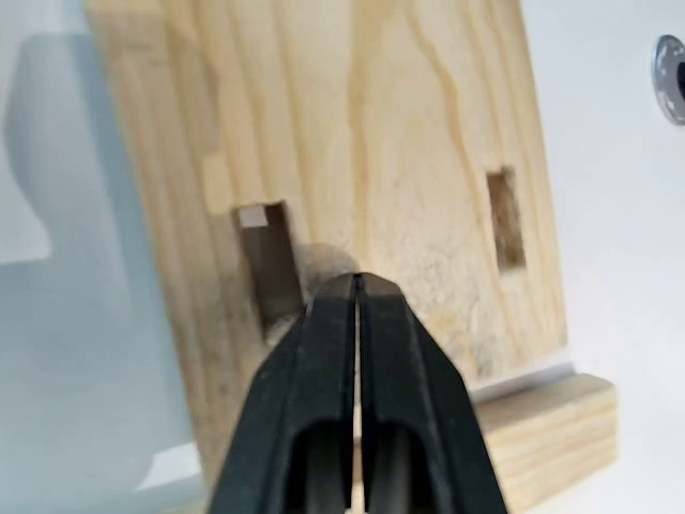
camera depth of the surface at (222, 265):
92 millimetres
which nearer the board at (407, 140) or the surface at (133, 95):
The surface at (133, 95)
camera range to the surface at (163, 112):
87 millimetres
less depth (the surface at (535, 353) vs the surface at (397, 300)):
The surface at (397, 300)
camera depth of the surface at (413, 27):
107 millimetres
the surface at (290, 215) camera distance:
97 millimetres
